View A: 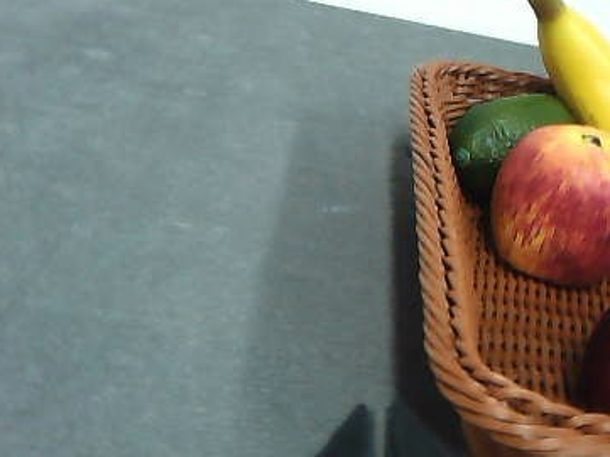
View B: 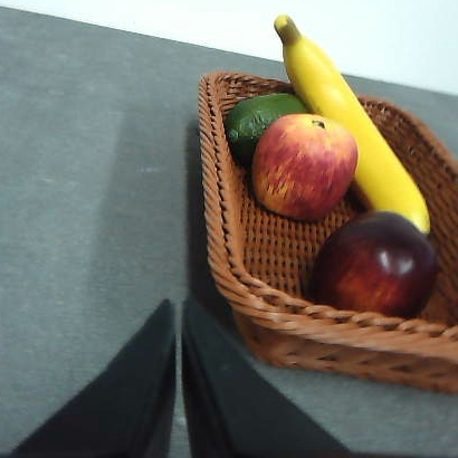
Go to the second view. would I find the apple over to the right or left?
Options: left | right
right
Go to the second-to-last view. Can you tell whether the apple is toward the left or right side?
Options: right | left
right
